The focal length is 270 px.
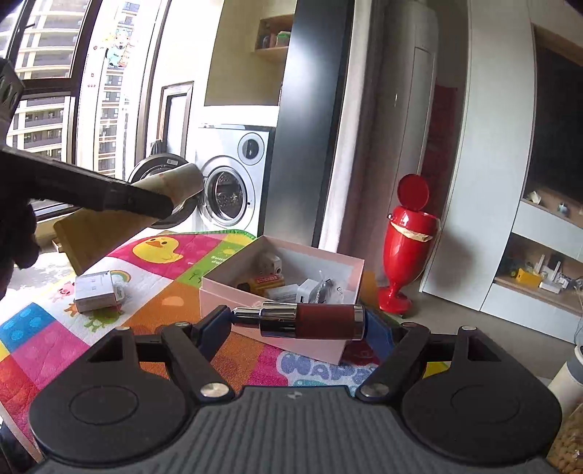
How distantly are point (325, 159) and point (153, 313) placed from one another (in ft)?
3.62

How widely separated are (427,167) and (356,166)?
2.003ft

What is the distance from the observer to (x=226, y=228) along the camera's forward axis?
5.538ft

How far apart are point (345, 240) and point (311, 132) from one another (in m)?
0.59

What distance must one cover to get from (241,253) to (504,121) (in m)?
1.59

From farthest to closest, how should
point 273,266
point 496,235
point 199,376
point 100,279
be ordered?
point 496,235, point 273,266, point 100,279, point 199,376

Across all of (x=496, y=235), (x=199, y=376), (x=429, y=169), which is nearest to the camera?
(x=199, y=376)

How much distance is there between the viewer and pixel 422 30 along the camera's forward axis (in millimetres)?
1022

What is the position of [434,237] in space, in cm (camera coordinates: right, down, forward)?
(66.0, -3.7, 117.3)

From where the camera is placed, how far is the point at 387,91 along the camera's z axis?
1.22 metres

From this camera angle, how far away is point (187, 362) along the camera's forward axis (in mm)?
67

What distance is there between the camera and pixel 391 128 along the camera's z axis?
128.1 centimetres

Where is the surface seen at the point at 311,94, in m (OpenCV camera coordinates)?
(0.079, -0.749, 1.195)

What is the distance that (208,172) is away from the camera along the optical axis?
164.7cm

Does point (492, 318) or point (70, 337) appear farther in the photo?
point (492, 318)

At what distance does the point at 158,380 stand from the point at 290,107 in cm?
142.5

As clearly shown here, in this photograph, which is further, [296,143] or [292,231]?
[292,231]

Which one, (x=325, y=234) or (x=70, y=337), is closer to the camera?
(x=70, y=337)

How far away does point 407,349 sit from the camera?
7.6cm

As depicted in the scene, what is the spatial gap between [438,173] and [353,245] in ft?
2.40

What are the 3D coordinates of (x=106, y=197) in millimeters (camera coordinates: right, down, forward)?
(-101, -26, 118)

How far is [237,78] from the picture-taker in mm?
1696

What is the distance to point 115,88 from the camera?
5.314 feet
